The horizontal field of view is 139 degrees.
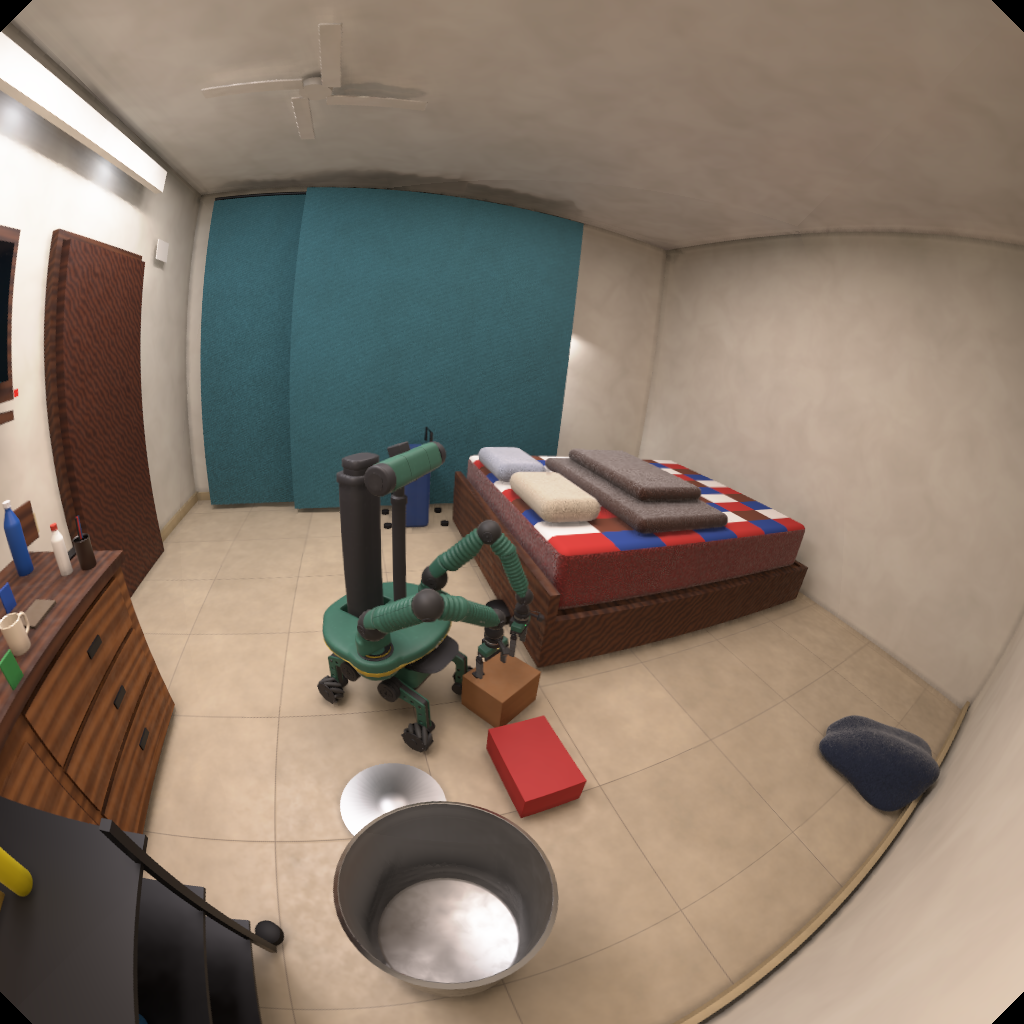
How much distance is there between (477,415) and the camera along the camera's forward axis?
3.65m

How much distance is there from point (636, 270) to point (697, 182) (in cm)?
190.1

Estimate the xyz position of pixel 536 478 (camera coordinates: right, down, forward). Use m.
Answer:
(0.141, -0.193, 2.429)

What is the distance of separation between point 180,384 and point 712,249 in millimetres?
5337

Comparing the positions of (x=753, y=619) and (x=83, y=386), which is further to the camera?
(x=753, y=619)

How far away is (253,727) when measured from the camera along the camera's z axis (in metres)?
1.37

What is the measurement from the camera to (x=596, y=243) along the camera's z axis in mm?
3830

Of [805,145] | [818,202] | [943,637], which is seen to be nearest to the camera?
[805,145]

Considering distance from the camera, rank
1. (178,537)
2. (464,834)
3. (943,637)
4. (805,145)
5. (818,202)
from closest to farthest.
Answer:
(464,834)
(805,145)
(943,637)
(818,202)
(178,537)

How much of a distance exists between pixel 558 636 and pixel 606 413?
130.70 inches

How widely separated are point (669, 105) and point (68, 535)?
3.91 metres

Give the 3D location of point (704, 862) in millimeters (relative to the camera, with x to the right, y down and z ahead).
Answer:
(673, 1226, 1010)

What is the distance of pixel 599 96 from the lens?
4.683ft

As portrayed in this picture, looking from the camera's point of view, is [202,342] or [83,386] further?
[202,342]

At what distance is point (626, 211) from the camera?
3149 millimetres

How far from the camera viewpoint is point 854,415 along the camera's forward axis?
2378 millimetres

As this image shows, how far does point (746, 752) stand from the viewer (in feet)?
4.87

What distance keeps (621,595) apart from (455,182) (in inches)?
139.45

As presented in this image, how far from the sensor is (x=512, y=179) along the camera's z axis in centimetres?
275.8

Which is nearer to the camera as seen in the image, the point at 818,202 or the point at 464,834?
the point at 464,834

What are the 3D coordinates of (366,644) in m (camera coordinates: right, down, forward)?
(-0.492, 0.448, 1.325)

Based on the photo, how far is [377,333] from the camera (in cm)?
308.8

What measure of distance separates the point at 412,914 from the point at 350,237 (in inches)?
156.54
